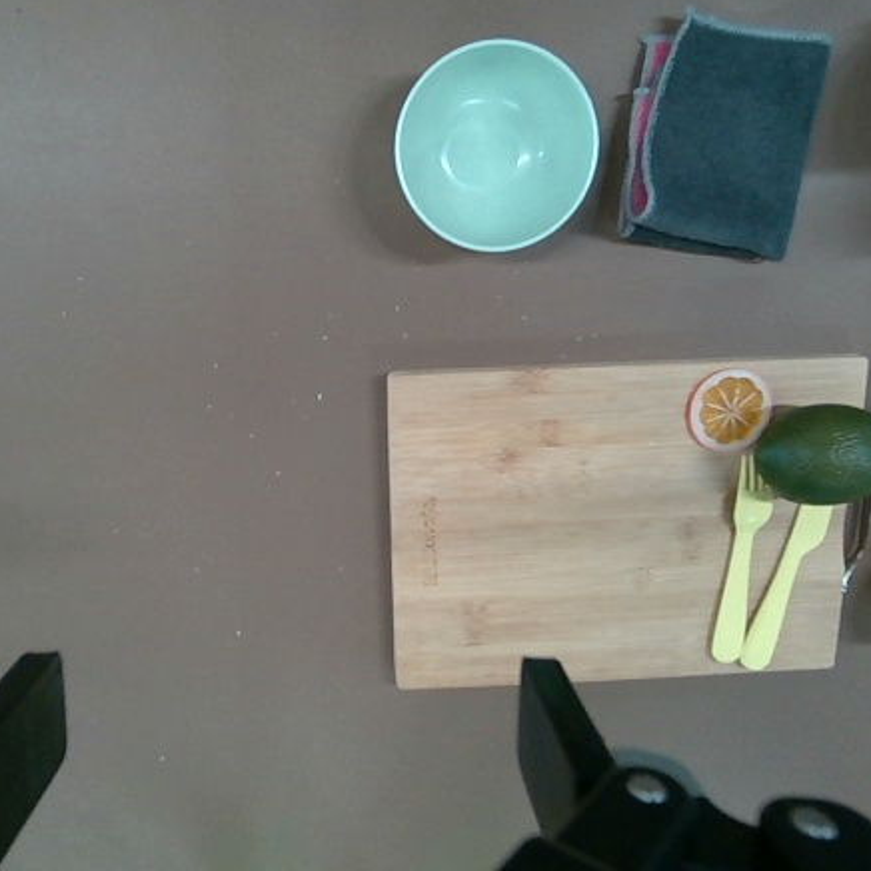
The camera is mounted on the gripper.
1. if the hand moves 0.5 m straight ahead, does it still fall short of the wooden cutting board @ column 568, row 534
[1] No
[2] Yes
1
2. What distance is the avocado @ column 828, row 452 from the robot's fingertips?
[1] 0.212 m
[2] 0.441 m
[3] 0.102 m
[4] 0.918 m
2
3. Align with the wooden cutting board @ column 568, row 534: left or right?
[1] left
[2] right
2
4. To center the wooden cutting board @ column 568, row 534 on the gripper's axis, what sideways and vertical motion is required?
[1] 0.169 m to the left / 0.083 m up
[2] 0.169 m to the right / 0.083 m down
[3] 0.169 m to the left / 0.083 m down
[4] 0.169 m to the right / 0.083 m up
2
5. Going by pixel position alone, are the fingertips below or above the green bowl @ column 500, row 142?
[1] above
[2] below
2
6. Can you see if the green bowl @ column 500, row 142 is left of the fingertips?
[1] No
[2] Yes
1
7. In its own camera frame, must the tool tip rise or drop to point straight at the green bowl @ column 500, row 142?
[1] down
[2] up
2
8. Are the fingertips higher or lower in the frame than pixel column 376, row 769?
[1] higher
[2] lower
1
